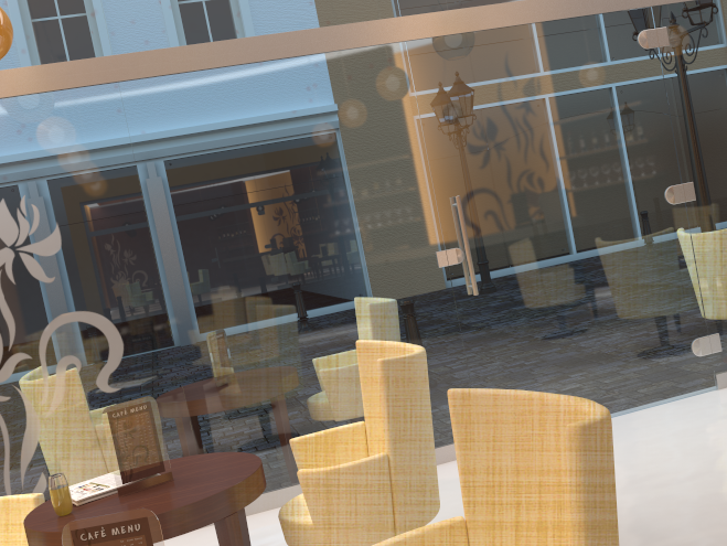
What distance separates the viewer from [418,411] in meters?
3.62

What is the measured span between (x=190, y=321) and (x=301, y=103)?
4.54ft

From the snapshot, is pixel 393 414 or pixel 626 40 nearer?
pixel 393 414

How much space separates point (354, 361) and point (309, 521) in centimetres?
213

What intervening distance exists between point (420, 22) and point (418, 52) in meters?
0.17

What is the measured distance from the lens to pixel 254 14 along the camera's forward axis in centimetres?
557

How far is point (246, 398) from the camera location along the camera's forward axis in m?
5.59

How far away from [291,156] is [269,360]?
1168 mm

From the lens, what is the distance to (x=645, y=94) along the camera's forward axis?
6.08 m

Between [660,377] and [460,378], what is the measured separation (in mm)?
1338

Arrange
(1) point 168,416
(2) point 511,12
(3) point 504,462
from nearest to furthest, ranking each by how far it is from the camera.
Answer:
(3) point 504,462 → (1) point 168,416 → (2) point 511,12

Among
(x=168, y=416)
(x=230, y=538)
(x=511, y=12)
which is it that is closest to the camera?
(x=230, y=538)

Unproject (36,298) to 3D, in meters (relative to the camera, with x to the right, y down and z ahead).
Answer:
(-1.73, 0.14, 5.36)

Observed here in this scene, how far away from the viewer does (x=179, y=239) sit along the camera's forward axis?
550 centimetres

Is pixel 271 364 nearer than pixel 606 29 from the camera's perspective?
Yes

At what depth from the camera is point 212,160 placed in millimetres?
5535

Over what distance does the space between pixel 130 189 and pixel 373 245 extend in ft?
4.54

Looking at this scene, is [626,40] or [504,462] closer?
[504,462]

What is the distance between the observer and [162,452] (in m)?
3.79

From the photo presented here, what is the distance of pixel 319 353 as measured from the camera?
5671 millimetres

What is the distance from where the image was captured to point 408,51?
5.76 metres

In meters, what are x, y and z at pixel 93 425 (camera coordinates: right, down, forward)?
(-1.46, 0.82, 5.42)

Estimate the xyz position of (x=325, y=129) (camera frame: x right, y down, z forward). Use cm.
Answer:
(-21, -82, 566)
